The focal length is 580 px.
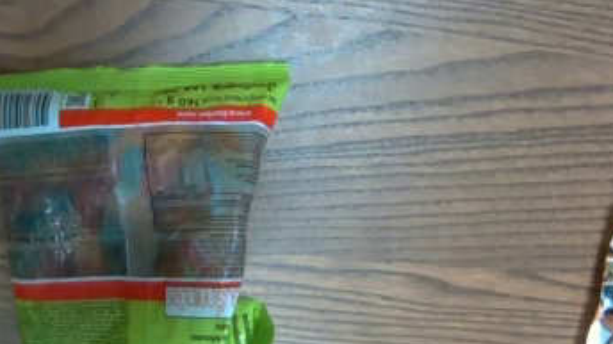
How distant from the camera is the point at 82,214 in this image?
9.64 inches

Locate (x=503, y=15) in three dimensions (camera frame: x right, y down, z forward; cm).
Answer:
(9.9, -7.9, 30.7)

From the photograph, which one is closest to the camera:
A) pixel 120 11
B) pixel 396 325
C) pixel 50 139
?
pixel 50 139

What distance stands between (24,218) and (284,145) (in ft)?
0.415

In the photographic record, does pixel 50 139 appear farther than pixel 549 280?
No

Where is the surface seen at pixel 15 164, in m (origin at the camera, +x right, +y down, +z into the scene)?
(-0.126, -0.003, 0.244)

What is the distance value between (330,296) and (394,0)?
154mm

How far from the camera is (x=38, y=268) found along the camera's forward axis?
0.813ft

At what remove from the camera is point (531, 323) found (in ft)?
1.116

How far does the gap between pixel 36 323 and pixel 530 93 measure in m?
0.273

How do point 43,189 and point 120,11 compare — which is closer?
point 43,189

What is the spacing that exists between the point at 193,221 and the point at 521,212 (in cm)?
18.8

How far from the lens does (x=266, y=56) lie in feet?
0.932

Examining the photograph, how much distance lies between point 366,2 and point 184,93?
0.102 m

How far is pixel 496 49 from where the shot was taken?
30.9cm

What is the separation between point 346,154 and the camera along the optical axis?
0.300 m

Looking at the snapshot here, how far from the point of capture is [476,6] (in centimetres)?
30.4

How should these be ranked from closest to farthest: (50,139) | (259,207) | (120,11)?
(50,139), (120,11), (259,207)

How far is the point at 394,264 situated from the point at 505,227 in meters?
0.066

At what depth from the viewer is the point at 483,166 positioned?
0.318 m

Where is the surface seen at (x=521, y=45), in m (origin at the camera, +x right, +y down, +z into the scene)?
(0.110, -0.065, 0.312)

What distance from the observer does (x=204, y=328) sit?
0.757 ft

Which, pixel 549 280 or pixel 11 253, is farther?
pixel 549 280
